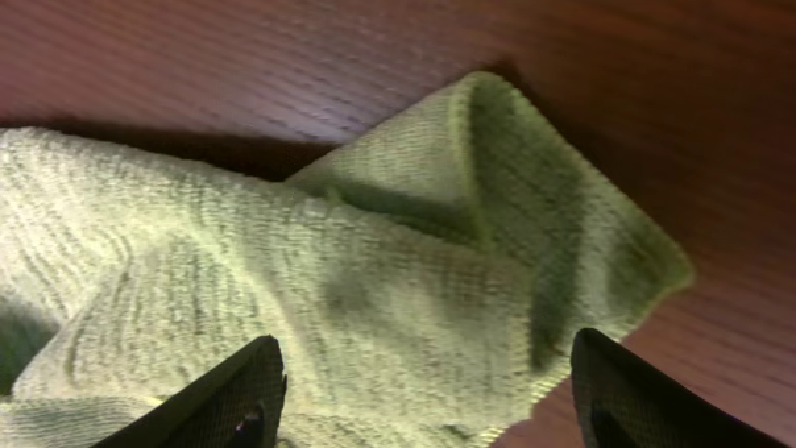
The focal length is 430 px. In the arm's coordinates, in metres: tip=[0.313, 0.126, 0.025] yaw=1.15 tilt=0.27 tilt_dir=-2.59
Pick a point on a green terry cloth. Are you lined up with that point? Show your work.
Green terry cloth: pixel (423, 262)
Spot straight below the gripper: (433, 320)
Error right in the picture ≈ -0.003 m
Error up in the picture ≈ 0.016 m
Picture right, in the arm's axes = (cos(yaw), sin(yaw)) = (cos(1.15), sin(1.15)) = (0.408, 0.913)
Picture up, in the arm's axes = (-sin(yaw), cos(yaw)) = (-0.913, 0.408)
Move = error right × picture right + error up × picture up = -0.003 × (0.408, 0.913) + 0.016 × (-0.913, 0.408) = (-0.016, 0.004) m
Goal = tip + move = (0.313, 0.126) + (-0.016, 0.004) = (0.297, 0.130) m
Length of the move = √((-0.016)² + 0.004²) = 0.016 m
Lined up (within 0.02 m)? 0.016 < 0.02, so yes
